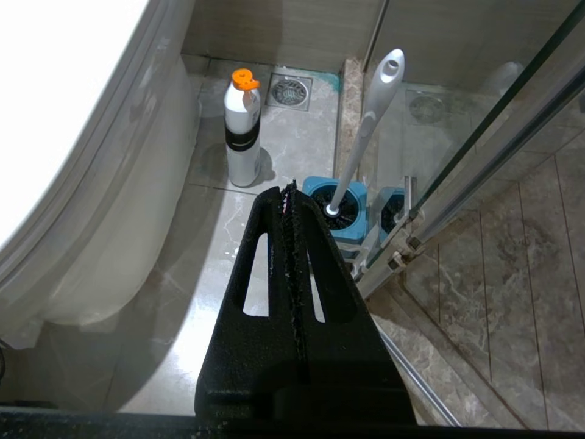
The breadth of the cleaner at (241, 98) is about 5.5 cm.
